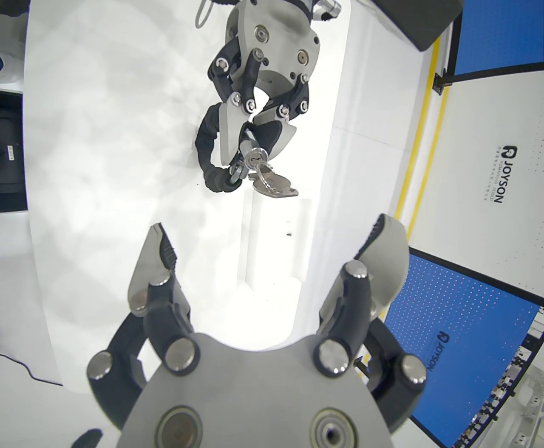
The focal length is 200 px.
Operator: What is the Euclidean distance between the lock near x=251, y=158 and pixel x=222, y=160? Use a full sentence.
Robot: The actual distance between the lock near x=251, y=158 and pixel x=222, y=160 is close to 2.8 cm.
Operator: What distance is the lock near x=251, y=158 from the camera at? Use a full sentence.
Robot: Judging by eye, the lock near x=251, y=158 is 15.6 cm from the camera.
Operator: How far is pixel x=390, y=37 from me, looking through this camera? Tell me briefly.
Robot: The camera's distance to pixel x=390, y=37 comes out to 127.2 cm.
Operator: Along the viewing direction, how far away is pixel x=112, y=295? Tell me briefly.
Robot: Looking through the camera, pixel x=112, y=295 is about 39.1 cm away.
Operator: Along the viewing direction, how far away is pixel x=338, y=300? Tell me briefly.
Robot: The camera depth at pixel x=338, y=300 is 8.1 cm.
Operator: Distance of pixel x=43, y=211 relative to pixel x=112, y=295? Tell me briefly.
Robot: The distance from pixel x=112, y=295 to pixel x=43, y=211 is 19.2 cm.
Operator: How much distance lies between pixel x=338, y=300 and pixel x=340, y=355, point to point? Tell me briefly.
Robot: The 3D distance between pixel x=338, y=300 and pixel x=340, y=355 comes to 2.6 cm.
